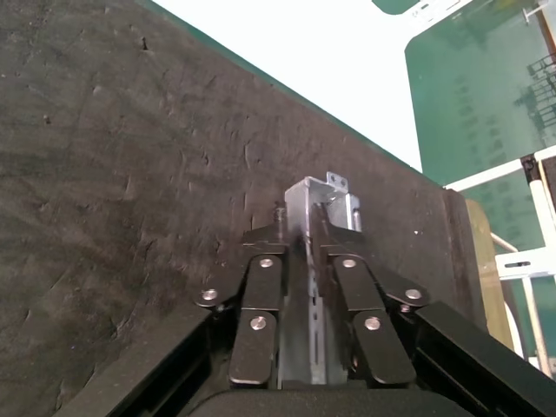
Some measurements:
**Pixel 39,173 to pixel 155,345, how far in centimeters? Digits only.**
7.0

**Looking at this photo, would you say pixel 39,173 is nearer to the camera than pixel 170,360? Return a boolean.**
False

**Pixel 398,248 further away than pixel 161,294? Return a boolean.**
True

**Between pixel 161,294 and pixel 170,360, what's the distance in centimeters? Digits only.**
4.9

